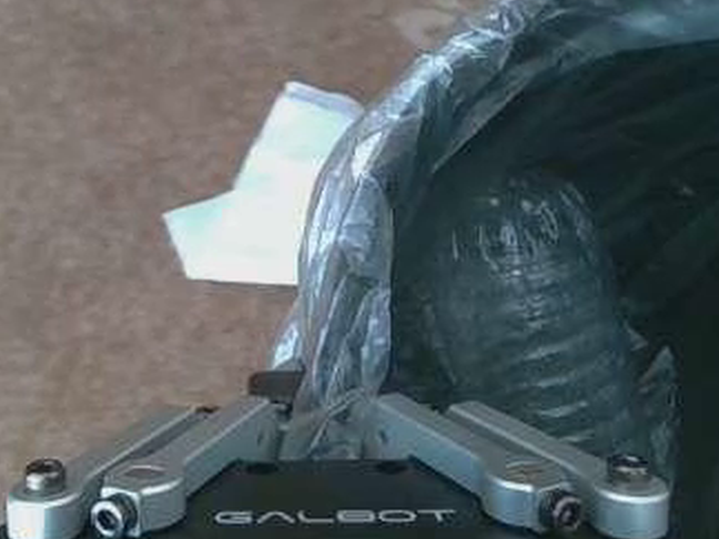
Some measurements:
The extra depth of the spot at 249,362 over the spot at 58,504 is 336 mm.
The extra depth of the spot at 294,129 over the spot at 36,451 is 88 mm.
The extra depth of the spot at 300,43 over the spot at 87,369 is 100 mm.
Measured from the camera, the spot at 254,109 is 519 mm away.
